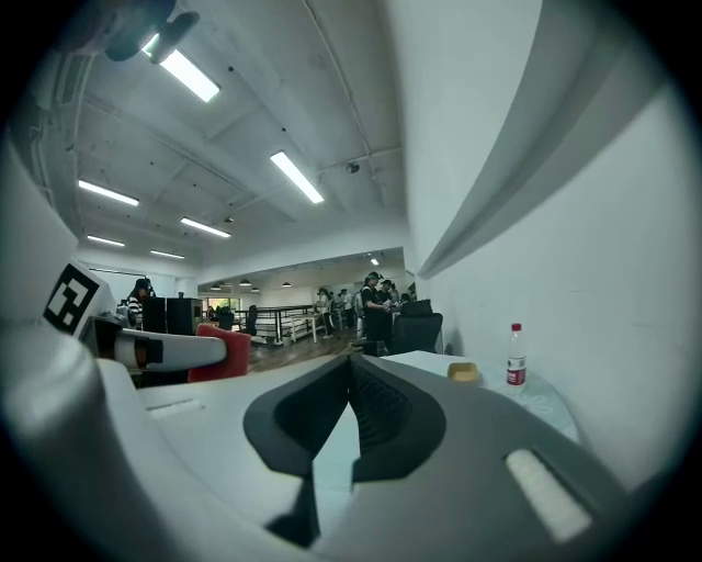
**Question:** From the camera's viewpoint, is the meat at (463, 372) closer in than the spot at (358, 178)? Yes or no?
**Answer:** Yes.

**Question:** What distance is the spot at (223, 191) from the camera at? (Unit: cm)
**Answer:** 285.6 centimeters.

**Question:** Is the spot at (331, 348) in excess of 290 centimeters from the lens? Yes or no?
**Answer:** Yes.

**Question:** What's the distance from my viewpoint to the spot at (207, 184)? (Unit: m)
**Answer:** 2.547 meters.

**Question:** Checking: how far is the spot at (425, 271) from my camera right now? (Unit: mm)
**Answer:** 2644 millimeters.

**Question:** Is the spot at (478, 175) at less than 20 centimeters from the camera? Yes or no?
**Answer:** No.

